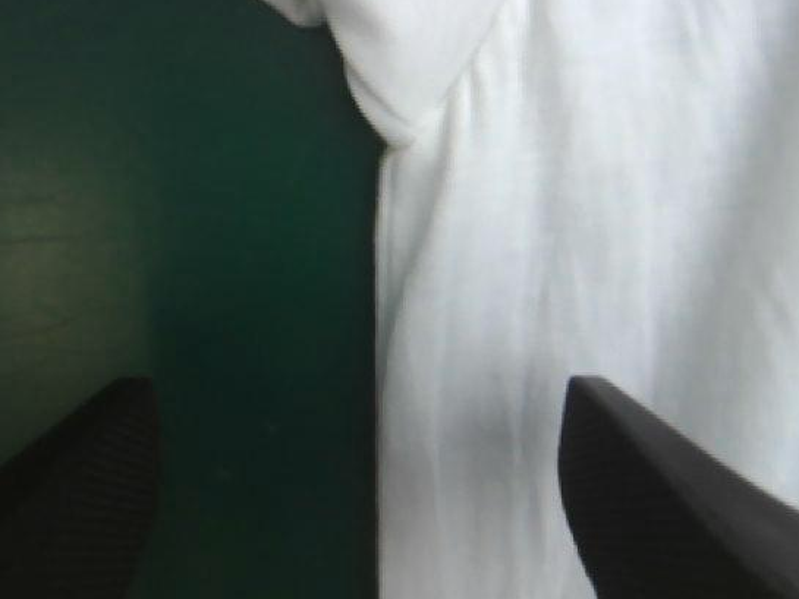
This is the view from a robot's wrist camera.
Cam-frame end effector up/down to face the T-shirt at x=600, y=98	up
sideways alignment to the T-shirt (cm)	right by 4.3
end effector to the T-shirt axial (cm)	3.3
